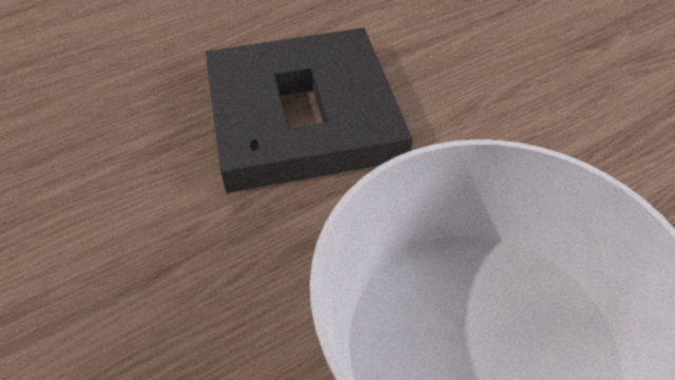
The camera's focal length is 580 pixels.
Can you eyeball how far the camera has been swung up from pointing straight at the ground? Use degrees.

40

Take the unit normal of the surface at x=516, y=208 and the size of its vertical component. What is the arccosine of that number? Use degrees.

76

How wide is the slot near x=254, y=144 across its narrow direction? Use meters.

0.005

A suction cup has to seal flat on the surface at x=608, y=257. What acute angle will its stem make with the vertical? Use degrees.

77

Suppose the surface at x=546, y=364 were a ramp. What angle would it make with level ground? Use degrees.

0

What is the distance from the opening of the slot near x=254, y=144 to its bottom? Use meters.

0.003

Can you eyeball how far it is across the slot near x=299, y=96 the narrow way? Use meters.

0.024

